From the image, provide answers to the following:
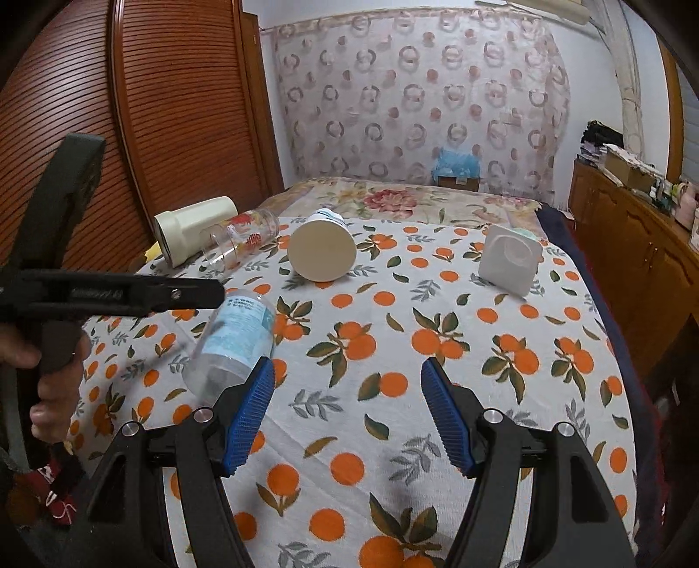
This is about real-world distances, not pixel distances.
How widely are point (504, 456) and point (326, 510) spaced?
11.6 centimetres

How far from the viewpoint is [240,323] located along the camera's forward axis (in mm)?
174

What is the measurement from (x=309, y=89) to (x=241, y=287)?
7.186ft

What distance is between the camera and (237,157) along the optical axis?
110.8 cm

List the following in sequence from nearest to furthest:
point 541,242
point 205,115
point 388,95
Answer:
point 541,242, point 205,115, point 388,95

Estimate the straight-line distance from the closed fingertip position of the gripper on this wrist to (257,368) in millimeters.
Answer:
46

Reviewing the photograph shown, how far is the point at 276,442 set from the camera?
0.512ft

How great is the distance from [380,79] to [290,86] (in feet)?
2.51

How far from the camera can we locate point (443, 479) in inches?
4.93

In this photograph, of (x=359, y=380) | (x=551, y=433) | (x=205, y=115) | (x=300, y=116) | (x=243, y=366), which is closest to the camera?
(x=551, y=433)

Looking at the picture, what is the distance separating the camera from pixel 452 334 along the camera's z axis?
214mm

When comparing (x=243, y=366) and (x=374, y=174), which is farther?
(x=374, y=174)

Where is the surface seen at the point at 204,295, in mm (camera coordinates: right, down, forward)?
(-89, 1, 149)

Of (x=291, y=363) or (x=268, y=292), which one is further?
(x=268, y=292)

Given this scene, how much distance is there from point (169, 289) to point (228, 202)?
12.92 inches

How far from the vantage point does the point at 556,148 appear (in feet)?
4.33

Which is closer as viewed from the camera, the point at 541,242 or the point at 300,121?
the point at 541,242

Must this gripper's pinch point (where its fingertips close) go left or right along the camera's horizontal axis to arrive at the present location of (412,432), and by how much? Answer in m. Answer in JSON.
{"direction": "right", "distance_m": 0.041}

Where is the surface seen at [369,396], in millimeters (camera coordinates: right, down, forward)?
(15, 71, 180)

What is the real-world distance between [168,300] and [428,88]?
6.982 ft

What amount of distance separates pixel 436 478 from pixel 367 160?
2.22 m

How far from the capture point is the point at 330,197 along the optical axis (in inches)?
49.59

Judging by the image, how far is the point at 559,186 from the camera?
148.6 centimetres

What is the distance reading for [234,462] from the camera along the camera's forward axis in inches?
2.54

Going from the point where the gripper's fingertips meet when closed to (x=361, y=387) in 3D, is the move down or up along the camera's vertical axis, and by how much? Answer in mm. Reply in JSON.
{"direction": "down", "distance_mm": 31}

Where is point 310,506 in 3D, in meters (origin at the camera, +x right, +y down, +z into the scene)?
(-0.022, 0.124, 0.121)

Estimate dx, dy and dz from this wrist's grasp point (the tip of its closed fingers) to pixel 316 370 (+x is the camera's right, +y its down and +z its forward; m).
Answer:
(-0.025, 0.022, 0.073)
